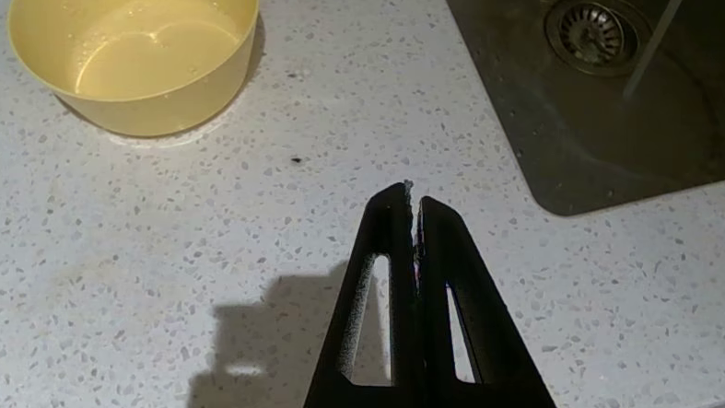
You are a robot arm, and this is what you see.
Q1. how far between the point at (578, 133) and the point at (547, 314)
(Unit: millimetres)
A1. Around 344 mm.

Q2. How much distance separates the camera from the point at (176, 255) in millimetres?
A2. Around 298 mm.

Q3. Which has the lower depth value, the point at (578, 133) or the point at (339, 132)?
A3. The point at (339, 132).

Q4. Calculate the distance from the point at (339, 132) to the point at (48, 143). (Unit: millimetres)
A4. Around 161 mm.

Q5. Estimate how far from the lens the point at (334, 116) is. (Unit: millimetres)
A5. Around 339 mm.

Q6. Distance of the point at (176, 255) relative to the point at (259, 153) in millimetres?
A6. Around 71 mm.

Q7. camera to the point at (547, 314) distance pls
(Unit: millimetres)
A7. Around 281 mm.

